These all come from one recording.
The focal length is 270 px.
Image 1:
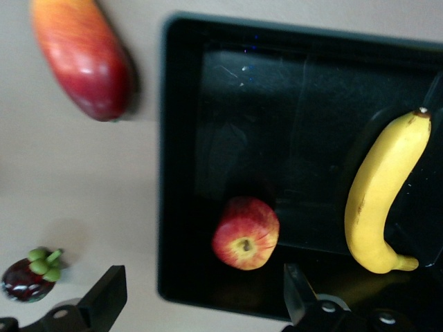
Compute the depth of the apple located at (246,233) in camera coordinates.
0.255 m
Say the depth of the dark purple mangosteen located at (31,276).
0.342 m
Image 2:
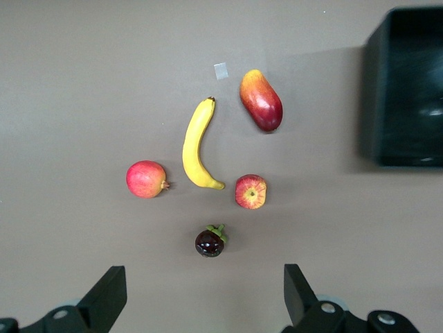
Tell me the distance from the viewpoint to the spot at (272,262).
0.607 m
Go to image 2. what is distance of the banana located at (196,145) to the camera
0.535 m
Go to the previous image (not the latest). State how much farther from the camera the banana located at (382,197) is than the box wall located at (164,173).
0.045 m
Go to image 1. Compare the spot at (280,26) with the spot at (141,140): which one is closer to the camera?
The spot at (280,26)
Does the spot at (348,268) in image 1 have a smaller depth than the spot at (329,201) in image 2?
Yes
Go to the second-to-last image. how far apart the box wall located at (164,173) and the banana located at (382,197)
0.204 m
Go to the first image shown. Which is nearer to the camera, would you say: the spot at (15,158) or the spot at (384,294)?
The spot at (384,294)
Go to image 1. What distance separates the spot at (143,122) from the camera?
0.288 m
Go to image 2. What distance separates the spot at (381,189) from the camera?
0.565 m
